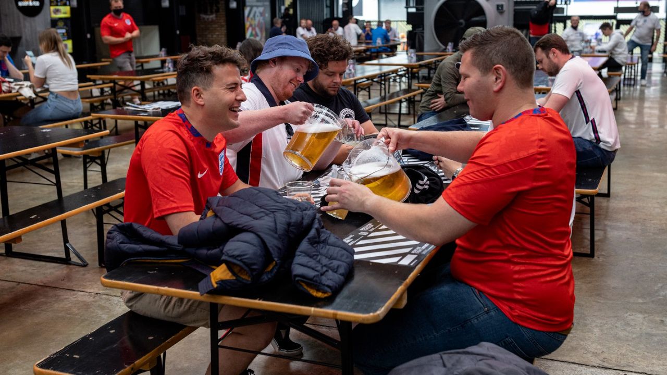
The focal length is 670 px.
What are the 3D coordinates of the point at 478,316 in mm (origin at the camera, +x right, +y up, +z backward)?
(423, -377, -1942)

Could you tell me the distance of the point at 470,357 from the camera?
1.62 meters

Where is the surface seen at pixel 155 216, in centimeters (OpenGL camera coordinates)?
(-56, -9, -209)

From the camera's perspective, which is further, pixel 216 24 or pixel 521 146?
pixel 216 24

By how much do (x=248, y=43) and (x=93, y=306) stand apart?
8.78 ft

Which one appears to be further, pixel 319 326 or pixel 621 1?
pixel 621 1

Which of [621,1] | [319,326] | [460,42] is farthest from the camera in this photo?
[621,1]

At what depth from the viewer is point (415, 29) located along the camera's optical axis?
15.6 meters

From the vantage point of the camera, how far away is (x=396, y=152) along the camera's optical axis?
8.55 feet

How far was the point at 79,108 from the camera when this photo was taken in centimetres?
659

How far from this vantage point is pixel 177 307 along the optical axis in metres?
2.16

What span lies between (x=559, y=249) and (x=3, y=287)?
3.27 meters

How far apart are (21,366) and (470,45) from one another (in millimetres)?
2382

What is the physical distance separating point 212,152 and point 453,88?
12.7 ft

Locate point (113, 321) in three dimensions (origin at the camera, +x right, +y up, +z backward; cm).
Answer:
(-74, -45, -225)

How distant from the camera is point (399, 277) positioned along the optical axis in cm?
181

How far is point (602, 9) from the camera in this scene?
2506 centimetres

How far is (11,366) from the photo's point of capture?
297 cm

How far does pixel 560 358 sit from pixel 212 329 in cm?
179

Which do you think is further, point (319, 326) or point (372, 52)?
point (372, 52)

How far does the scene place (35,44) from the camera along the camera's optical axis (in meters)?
11.9

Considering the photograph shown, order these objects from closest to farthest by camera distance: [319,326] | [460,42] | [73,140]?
[460,42] → [319,326] → [73,140]

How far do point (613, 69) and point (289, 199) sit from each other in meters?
11.3
